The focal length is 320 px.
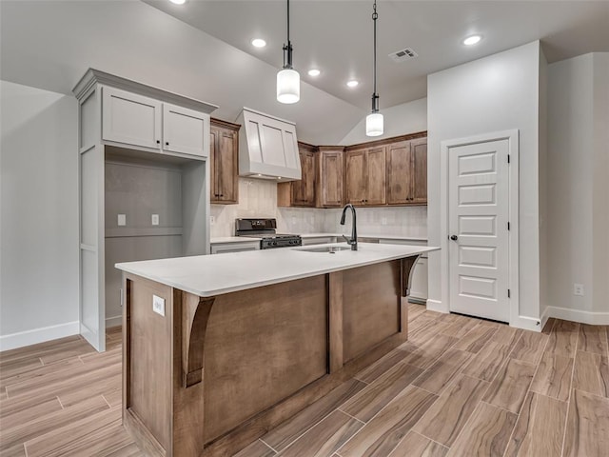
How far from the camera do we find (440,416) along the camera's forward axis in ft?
6.10

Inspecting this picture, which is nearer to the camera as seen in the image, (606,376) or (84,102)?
(606,376)

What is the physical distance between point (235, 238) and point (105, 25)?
250 cm

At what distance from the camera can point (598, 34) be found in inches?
123

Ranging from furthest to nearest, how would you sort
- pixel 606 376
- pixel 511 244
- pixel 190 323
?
pixel 511 244
pixel 606 376
pixel 190 323

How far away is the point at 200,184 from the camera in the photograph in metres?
3.62

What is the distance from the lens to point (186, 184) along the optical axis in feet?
12.6

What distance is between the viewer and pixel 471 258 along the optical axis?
3666 millimetres

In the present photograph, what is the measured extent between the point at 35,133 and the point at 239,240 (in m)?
2.21

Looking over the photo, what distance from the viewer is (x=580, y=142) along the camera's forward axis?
354 cm

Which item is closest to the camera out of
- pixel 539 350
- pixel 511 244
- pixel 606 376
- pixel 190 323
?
pixel 190 323

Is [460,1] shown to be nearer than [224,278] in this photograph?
No

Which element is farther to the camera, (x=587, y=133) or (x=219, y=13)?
(x=587, y=133)

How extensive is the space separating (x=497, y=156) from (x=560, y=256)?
4.77 feet

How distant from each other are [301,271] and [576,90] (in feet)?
13.4

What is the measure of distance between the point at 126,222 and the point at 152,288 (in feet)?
7.66

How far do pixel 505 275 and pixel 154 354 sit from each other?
138 inches

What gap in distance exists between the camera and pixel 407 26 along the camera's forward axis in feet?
9.93

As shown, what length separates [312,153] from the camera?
5473mm

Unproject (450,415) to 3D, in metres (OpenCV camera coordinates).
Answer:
(0.87, 1.11, 1.87)

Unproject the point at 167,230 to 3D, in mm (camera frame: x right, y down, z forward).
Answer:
(-1652, 29, 3812)

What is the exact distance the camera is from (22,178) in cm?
286

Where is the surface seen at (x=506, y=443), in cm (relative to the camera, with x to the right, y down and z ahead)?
(105, 111, 163)
